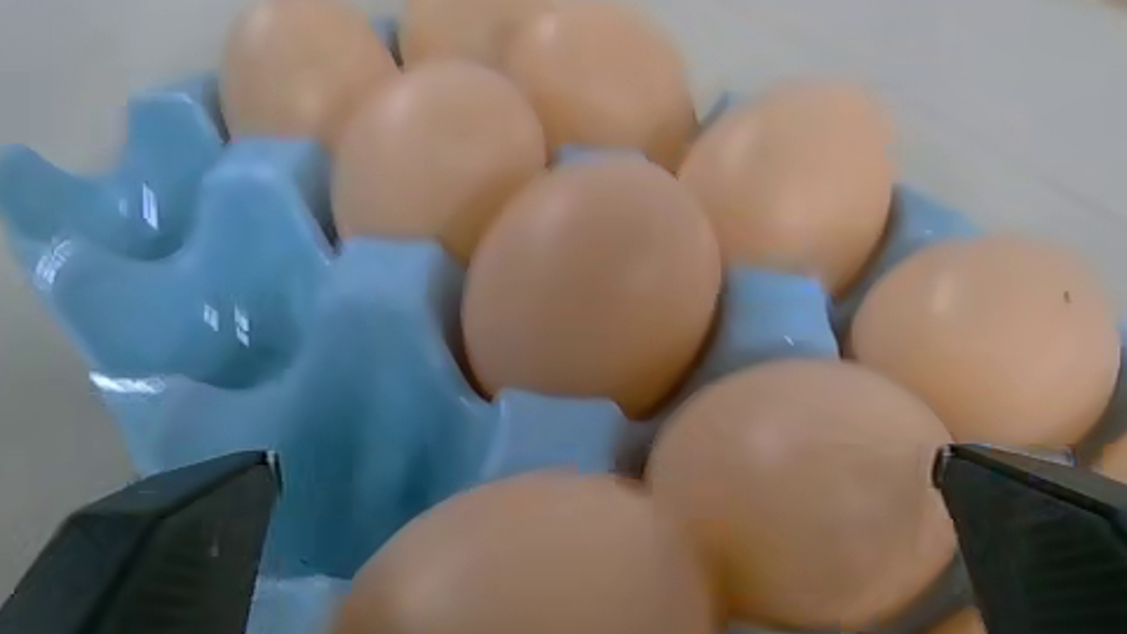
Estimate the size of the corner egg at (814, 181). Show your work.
Real span ~ 3.8 cm
Edges: (694, 146), (888, 203)
Span in pixels = sqrt((888 - 694)**2 + (203 - 146)**2) = 202 px
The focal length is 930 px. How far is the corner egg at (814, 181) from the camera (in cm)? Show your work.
Depth = focal length * real span / span in pixels = 930 * 3.8 / 202 = 17.5 cm
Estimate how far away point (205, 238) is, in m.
0.18
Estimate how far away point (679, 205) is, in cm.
15.4
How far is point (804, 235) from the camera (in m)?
0.17
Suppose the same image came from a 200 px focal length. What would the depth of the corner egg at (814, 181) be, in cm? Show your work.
Depth = focal length * real span / span in pixels = 200 * 3.8 / 202 = 3.8 cm
